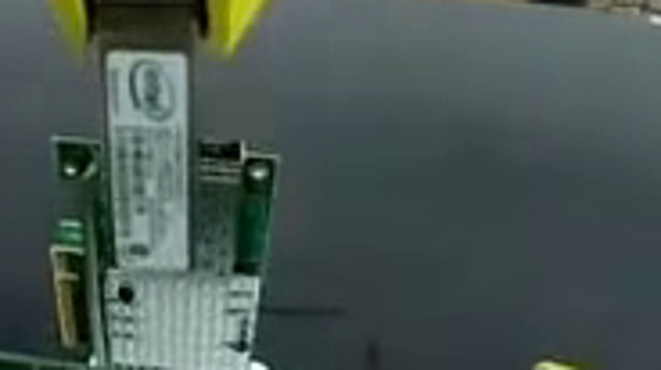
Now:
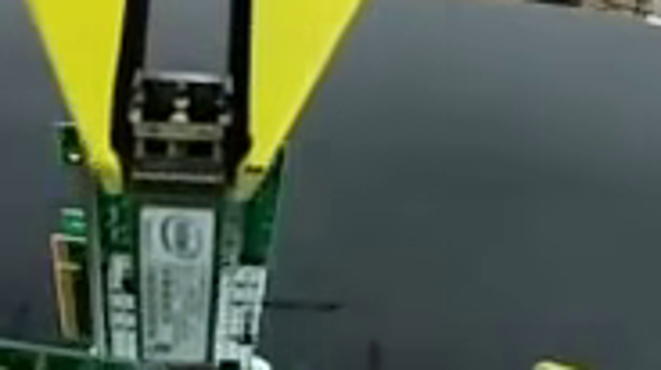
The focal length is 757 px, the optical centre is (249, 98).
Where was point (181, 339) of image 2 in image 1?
moved
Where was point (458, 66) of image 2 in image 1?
[459, 68]
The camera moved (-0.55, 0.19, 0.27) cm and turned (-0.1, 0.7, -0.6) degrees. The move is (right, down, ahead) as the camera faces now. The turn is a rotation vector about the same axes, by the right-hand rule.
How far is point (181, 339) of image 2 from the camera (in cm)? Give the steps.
Same point in image 1: it moved, so can't triangulate
Depth ≈ 15.0 cm
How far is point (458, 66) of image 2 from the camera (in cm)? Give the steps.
Same point in image 1: (459, 68)
Lens distortion: small
Corrected for the turn = (459, 68) rotated by (0.1, -0.7, 0.6) degrees = (449, 69)
Disparity in x = 449 - 458 = -9 px, too small to triangulate
Depth ≈ 55.5 cm
